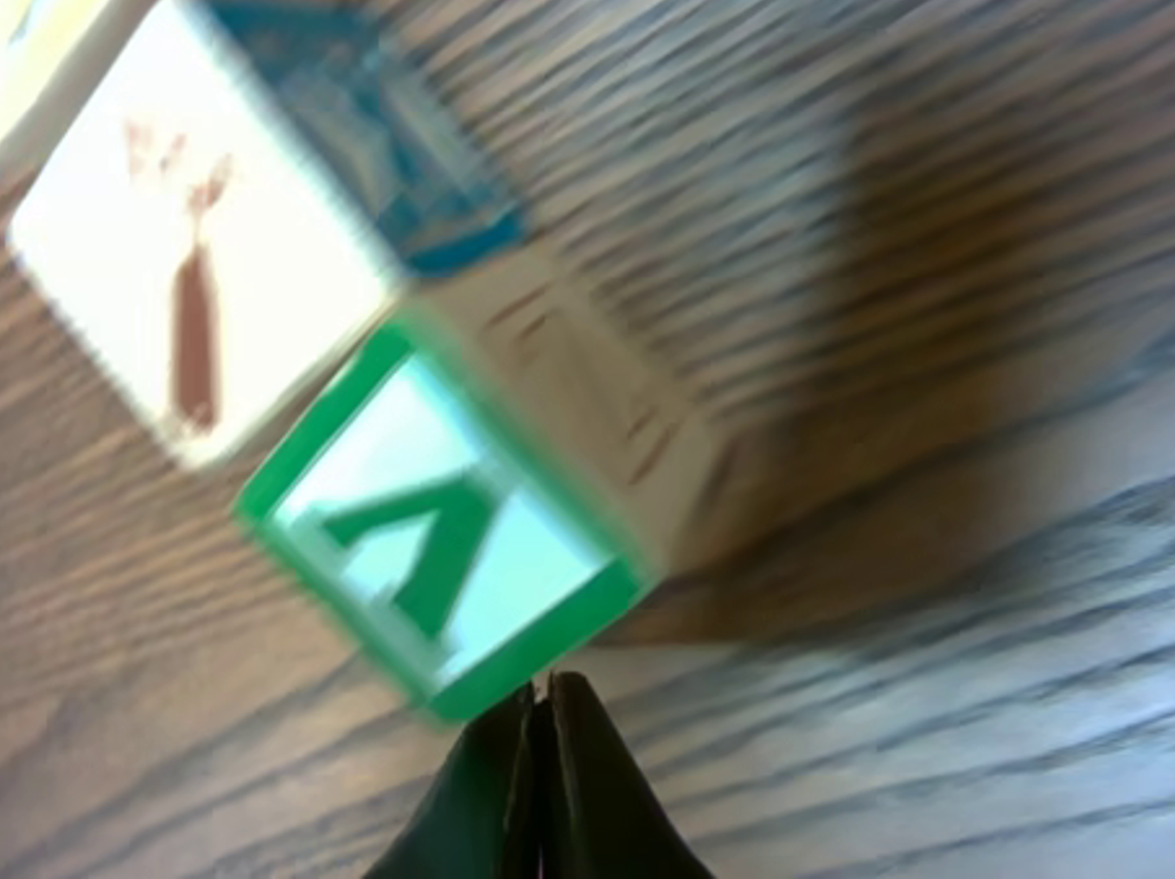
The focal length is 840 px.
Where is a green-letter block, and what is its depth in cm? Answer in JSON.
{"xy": [426, 517], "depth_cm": 7.2}
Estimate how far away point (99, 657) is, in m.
0.147
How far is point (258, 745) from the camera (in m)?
0.140
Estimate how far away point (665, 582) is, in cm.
10.2
